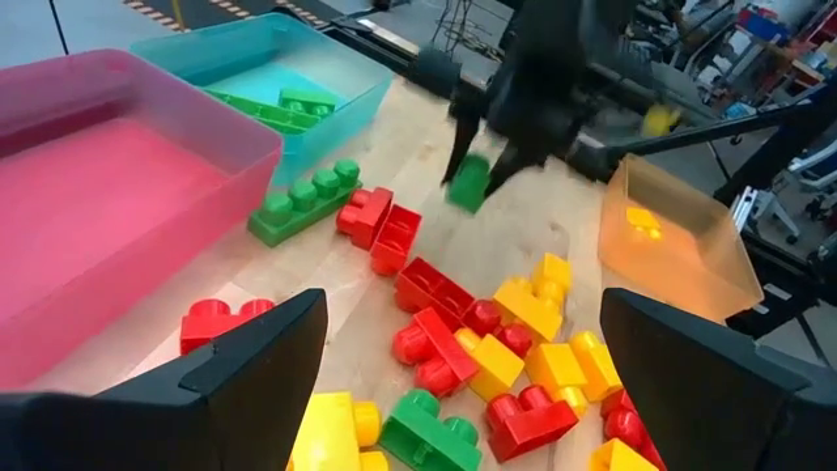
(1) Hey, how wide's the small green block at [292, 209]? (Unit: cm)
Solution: 4.1 cm
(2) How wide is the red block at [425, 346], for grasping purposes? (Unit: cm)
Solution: 4.0 cm
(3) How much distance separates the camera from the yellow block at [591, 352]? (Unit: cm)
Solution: 37.7 cm
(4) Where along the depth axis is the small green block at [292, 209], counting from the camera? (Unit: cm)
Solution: 37.9 cm
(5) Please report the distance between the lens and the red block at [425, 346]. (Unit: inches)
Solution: 12.9 in
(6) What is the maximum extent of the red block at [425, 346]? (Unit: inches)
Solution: 2.4 in
